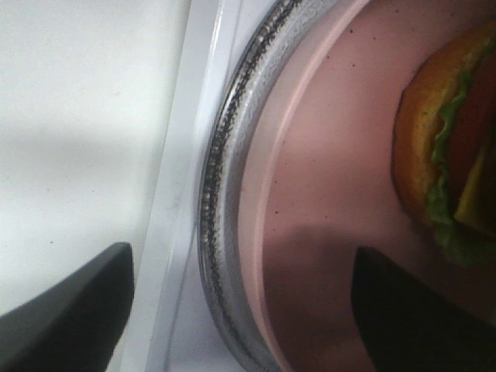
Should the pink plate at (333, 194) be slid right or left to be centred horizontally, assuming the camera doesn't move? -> left
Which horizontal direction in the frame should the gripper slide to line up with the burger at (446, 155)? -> right
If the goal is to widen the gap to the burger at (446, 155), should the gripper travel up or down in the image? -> down
